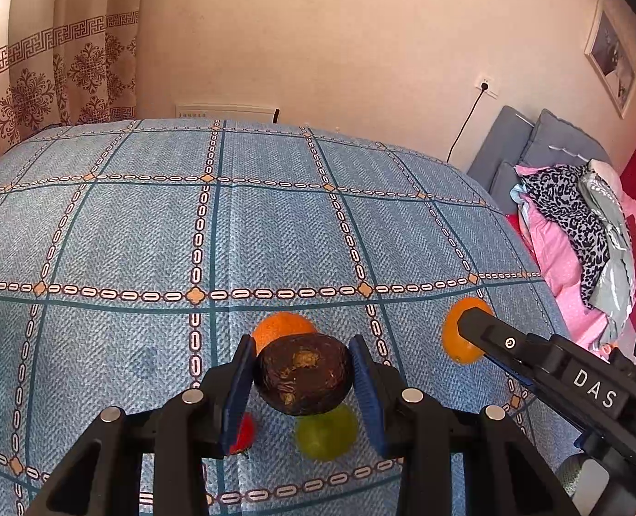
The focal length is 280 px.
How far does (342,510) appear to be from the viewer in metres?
0.12

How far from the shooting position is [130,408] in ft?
0.39

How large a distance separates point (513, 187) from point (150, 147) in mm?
1554

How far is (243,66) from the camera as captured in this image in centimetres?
87.5

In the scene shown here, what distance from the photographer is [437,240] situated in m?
0.29

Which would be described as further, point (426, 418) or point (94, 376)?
point (94, 376)

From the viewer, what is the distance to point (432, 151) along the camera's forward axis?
52.48 inches

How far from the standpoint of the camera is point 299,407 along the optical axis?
95 millimetres

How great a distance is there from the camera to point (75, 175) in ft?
0.67

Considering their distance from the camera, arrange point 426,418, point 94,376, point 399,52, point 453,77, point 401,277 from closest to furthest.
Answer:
point 426,418, point 94,376, point 401,277, point 399,52, point 453,77

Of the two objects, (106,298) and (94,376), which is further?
(106,298)

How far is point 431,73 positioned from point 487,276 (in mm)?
1163

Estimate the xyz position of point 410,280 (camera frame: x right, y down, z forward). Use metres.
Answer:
(0.083, 0.020, 0.244)

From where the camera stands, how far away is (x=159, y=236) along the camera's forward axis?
0.645 feet

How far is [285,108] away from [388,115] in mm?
467

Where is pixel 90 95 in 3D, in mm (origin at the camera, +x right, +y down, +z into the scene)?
(-583, -445, 467)

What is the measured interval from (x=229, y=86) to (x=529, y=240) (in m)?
1.52
